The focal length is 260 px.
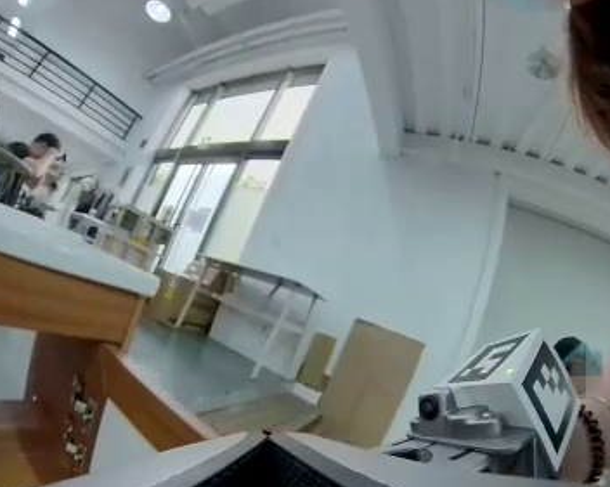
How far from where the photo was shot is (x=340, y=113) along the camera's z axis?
3.133 meters

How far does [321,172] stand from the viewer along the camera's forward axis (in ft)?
9.497

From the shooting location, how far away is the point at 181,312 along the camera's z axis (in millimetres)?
2131

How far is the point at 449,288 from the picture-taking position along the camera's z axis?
2.042 metres

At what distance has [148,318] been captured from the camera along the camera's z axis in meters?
2.002

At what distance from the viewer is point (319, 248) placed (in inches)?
100.78

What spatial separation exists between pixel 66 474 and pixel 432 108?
9.813 ft

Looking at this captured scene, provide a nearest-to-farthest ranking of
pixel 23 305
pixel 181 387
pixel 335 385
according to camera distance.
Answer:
pixel 23 305, pixel 181 387, pixel 335 385

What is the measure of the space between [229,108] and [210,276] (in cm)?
344.2

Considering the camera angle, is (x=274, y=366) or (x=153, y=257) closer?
(x=274, y=366)

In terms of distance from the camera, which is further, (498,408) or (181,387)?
(181,387)

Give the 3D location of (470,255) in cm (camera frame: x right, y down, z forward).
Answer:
(139.6, 5.6, 208.9)

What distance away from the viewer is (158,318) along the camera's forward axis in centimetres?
202.9

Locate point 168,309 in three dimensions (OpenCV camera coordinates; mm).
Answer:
(-1197, 553, 2055)

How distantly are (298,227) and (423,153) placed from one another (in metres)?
1.425

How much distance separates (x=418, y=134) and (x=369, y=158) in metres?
0.545

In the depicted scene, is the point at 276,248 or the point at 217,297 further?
the point at 276,248

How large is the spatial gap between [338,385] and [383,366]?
40.4 cm

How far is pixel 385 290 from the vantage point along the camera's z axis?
220.9 cm

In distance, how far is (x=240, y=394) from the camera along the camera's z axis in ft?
4.185

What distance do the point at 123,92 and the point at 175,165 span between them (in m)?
2.459

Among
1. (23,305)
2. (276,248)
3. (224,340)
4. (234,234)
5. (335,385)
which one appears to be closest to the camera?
(23,305)

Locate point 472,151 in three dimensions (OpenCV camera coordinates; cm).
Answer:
(157.1, -90.7, 233.2)
